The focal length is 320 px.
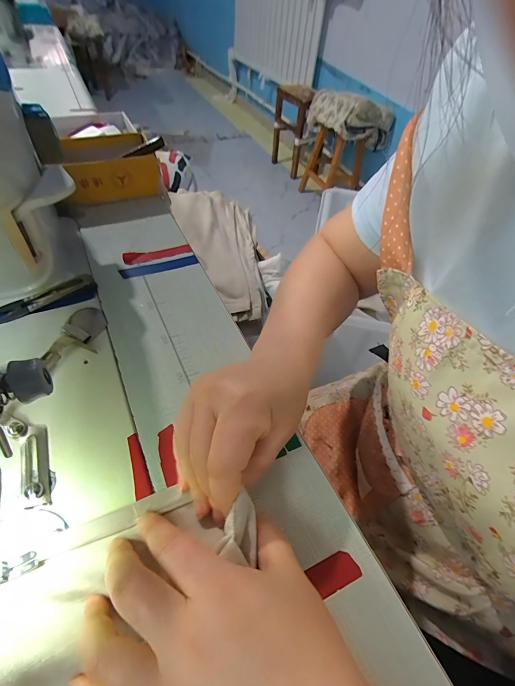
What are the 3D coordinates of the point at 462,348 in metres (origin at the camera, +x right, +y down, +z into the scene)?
(0.134, 0.006, 0.216)

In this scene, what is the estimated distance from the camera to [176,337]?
31.4 centimetres

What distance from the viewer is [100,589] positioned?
0.549ft

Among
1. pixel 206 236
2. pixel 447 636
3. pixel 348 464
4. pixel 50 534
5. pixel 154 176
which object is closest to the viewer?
pixel 50 534

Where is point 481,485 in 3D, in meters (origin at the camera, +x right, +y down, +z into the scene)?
(0.144, 0.095, 0.203)

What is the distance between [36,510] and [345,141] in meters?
2.07

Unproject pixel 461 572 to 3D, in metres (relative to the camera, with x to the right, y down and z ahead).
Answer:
(0.181, 0.207, 0.271)

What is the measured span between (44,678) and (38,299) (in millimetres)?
306

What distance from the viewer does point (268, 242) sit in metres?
1.84

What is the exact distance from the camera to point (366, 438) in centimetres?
38.9

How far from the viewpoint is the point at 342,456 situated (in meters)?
0.40

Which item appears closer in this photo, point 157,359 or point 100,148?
point 157,359

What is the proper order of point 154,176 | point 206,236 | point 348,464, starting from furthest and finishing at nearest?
point 206,236 → point 154,176 → point 348,464

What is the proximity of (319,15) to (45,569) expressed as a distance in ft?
8.96

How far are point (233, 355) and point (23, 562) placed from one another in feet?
0.69

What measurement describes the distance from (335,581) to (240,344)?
0.20 metres

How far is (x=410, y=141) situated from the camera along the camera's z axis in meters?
0.26

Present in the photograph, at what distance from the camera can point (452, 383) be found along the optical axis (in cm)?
22.3

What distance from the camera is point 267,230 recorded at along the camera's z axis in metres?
1.93

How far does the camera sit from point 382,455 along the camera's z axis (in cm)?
35.7

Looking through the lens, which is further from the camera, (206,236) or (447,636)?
(206,236)

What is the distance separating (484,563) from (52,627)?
0.29 meters

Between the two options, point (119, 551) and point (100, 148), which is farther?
point (100, 148)
